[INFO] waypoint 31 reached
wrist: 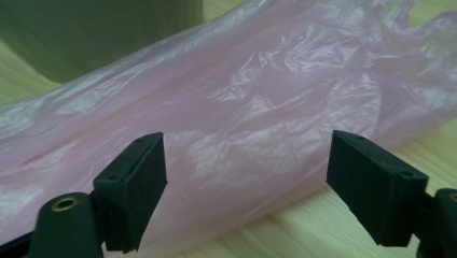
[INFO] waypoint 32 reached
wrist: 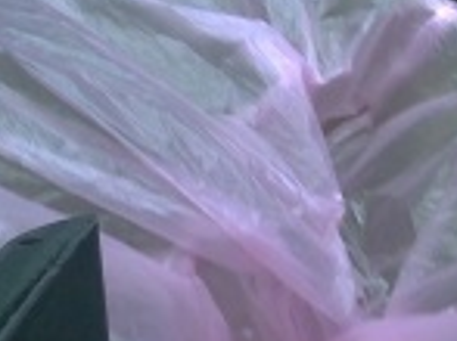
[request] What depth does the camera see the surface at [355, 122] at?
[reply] 23.9 centimetres
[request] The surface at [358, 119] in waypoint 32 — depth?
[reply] 23.9 centimetres
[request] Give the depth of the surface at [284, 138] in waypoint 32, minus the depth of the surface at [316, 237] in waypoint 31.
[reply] 7.4 centimetres
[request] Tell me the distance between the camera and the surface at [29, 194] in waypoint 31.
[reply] 13.7 centimetres
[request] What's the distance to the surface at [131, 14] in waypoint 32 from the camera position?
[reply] 21.5 centimetres
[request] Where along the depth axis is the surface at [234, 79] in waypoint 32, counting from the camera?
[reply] 20.9 centimetres
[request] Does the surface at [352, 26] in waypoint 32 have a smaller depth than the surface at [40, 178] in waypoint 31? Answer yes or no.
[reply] no
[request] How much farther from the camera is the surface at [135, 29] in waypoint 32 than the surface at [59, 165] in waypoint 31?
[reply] 6.8 centimetres
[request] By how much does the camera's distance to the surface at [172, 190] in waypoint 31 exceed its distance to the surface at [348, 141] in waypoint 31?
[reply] 5.3 centimetres
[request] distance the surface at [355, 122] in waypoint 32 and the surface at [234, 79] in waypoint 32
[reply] 5.4 centimetres
